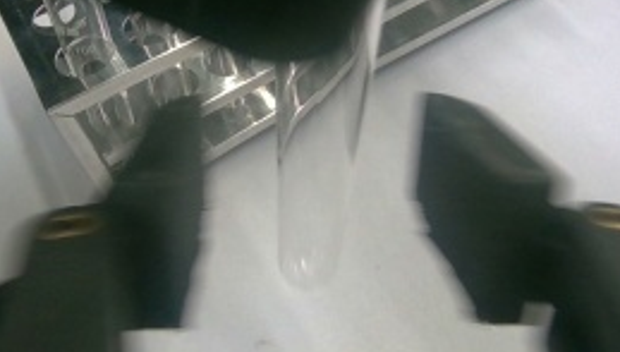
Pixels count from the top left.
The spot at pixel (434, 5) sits 24.2 centimetres from the camera.
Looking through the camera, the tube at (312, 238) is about 20.3 centimetres away.
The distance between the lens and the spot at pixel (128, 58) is 15.7 centimetres.
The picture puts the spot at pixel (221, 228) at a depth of 20.5 centimetres.
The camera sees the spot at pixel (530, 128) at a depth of 22.9 centimetres.
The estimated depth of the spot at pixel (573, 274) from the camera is 7.0 centimetres.
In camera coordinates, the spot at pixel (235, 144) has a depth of 21.5 centimetres.
